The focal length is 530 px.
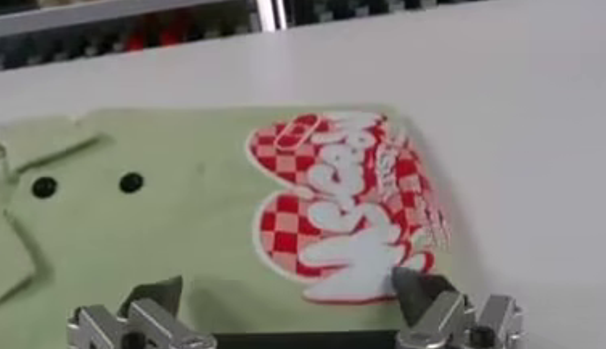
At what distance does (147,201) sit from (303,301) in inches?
4.42

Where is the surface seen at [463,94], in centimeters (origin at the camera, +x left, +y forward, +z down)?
(-11.6, 39.3, -5.8)

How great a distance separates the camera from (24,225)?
0.951ft

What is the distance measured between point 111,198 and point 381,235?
0.507ft

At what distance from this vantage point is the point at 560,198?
0.29 metres

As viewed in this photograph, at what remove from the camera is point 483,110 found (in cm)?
37.3

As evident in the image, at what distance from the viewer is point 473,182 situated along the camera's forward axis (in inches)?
12.30

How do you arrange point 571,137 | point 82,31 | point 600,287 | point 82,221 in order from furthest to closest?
point 82,31
point 571,137
point 82,221
point 600,287

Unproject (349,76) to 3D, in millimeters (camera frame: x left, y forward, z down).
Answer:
(-38, 440, -81)

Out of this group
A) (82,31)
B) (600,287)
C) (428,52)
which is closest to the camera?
(600,287)

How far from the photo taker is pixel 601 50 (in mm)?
417

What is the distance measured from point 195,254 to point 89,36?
3.990ft

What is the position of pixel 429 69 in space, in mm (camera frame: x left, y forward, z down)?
(-101, 429, -83)

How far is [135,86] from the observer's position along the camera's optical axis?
1.591 ft

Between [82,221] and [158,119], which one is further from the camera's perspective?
[158,119]

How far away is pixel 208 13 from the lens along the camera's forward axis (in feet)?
4.12

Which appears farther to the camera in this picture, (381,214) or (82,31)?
(82,31)

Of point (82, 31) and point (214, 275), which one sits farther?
point (82, 31)

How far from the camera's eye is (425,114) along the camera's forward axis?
1.239ft

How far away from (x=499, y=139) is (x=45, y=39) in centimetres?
128.0

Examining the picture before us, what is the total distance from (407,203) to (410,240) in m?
0.03

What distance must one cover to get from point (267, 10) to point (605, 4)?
0.58 metres

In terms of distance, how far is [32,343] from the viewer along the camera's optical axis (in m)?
0.24
